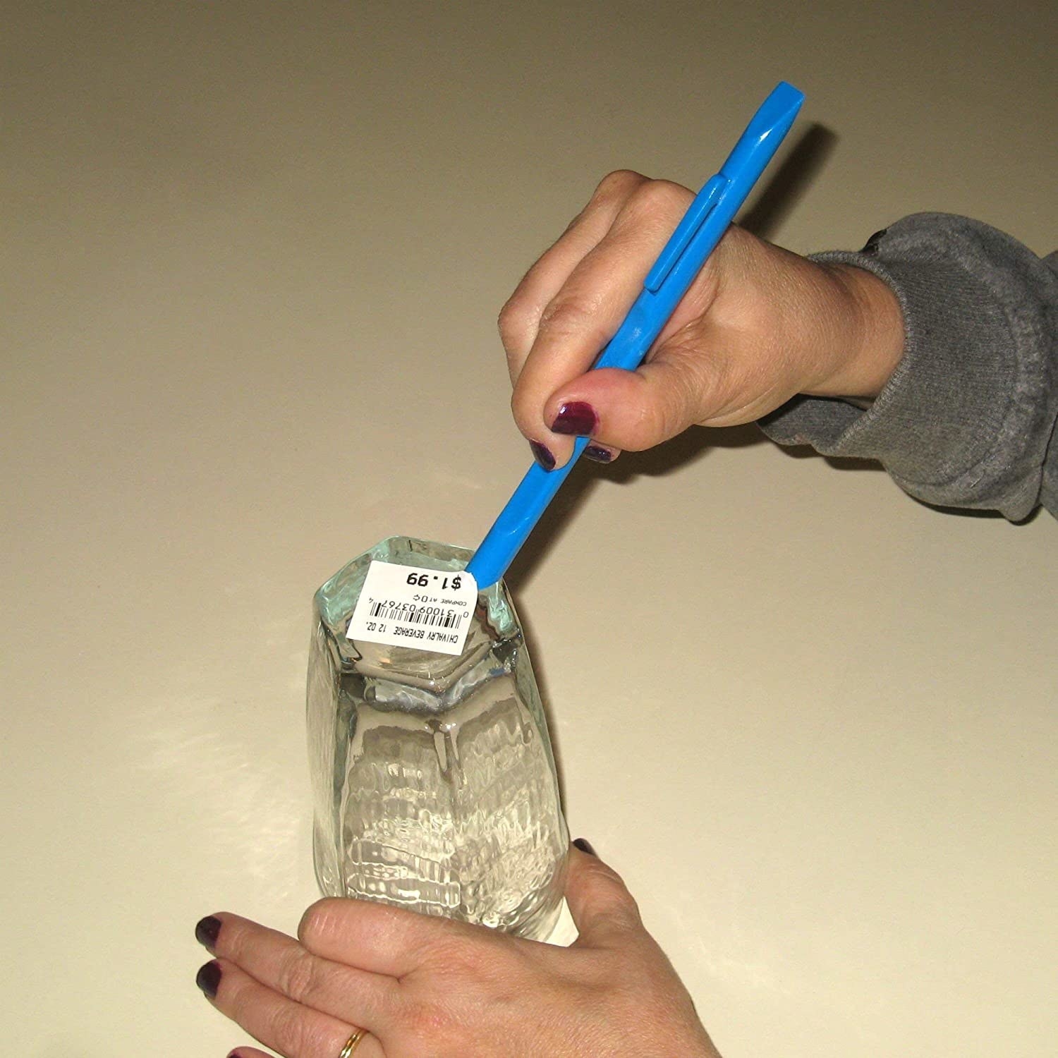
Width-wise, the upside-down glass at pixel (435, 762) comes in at 68 millimeters.
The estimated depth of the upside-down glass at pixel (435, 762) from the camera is 509 millimeters.
